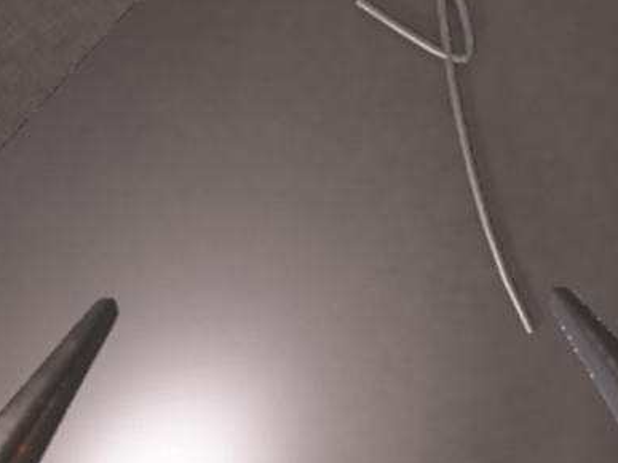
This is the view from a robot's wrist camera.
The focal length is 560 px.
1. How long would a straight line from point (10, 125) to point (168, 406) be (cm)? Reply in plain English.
109.7 centimetres or so.
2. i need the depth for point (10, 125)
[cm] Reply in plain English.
The depth is 128.9 centimetres.
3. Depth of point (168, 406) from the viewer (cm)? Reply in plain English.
Somewhere near 41.8 centimetres.
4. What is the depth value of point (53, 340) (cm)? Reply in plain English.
Somewhere near 42.6 centimetres.
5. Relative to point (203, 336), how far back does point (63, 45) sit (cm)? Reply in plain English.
83.3 centimetres, approximately.
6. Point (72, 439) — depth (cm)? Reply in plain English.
The camera is 43.7 centimetres from point (72, 439).
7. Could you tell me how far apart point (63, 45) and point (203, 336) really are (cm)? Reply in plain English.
Around 105.8 centimetres.
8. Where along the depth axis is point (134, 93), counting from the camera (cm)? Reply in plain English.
Roughly 38.4 centimetres from the viewpoint.
